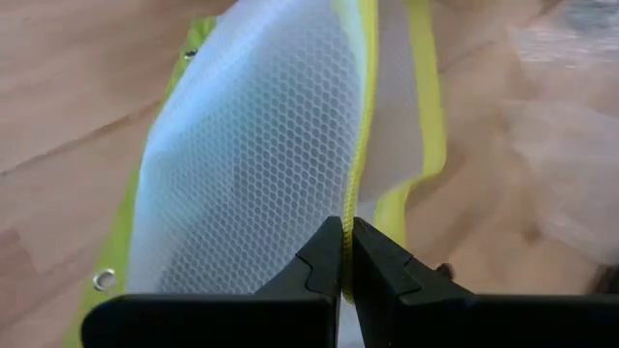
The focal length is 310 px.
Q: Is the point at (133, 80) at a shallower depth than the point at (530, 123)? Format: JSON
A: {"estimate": true}
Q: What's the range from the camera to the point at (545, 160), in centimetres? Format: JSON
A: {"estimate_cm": 32.3}
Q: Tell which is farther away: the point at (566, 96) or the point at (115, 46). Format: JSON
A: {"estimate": "point at (566, 96)"}
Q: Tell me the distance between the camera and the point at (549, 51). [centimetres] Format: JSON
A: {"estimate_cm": 40.8}
